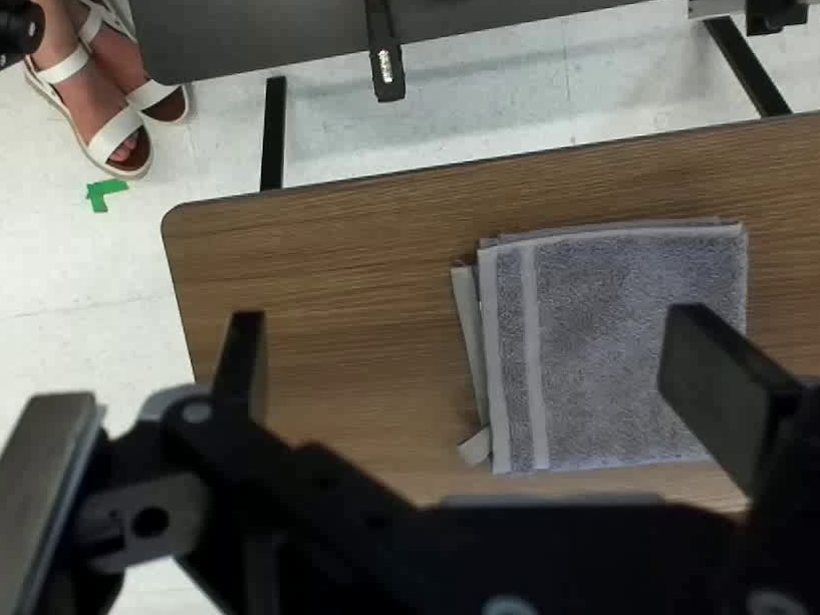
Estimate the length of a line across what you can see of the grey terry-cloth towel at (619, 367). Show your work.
Real size ~ 17.4 cm
Endpoints: (610, 228), (626, 465)
Size in the image = sqrt((626 - 610)**2 + (465 - 228)**2) = 238 px
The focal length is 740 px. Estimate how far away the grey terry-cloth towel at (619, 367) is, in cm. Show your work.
Distance from the camera = focal length * real size / size in the image = 740 * 17.4 / 238 = 54.1 cm
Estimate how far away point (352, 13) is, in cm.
49.3
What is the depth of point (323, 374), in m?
0.562
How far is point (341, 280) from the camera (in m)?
0.539
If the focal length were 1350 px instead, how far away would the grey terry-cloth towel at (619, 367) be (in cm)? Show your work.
Distance from the camera = focal length * real size / size in the image = 1350 * 17.4 / 238 = 98.7 cm
